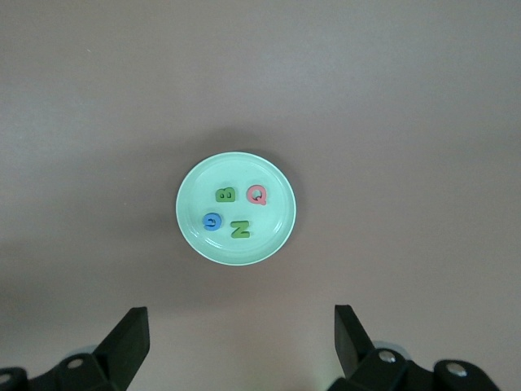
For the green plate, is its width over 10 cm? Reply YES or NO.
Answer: YES
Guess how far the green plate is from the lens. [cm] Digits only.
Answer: 54.3
